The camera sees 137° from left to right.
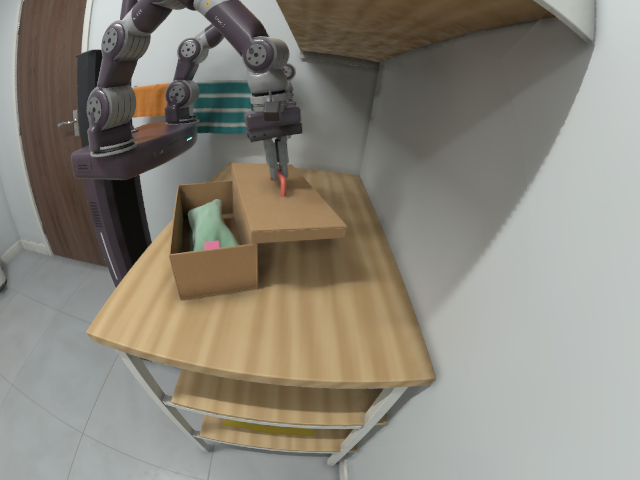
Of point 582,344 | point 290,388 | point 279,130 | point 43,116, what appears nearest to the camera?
point 582,344

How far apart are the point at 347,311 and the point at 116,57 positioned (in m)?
0.697

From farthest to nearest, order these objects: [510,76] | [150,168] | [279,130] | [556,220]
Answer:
[150,168]
[279,130]
[510,76]
[556,220]

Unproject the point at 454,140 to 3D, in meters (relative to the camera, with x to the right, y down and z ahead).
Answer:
(0.223, -0.165, 0.383)

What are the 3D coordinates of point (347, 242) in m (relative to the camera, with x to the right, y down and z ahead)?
(0.068, 0.006, 0.658)

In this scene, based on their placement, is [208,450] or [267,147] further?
[208,450]

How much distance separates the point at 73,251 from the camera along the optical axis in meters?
1.386

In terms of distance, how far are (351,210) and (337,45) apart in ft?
1.757

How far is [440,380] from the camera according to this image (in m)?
0.345

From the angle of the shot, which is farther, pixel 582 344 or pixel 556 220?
pixel 556 220

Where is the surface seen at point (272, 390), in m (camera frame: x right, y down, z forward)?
(-0.106, 0.336, 0.526)

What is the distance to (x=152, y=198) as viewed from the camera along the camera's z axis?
1.201 meters

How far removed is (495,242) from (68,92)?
186.8 cm

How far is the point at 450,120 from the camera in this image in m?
0.394

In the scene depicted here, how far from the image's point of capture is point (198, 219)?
537mm

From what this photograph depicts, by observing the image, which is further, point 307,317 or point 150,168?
point 150,168

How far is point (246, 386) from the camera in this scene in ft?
1.716

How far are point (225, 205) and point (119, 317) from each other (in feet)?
1.332

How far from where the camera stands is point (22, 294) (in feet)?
3.306

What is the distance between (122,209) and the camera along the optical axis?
75.2 cm

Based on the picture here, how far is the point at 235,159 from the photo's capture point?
1116mm

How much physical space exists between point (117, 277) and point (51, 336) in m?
0.864

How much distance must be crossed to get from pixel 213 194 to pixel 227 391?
483mm
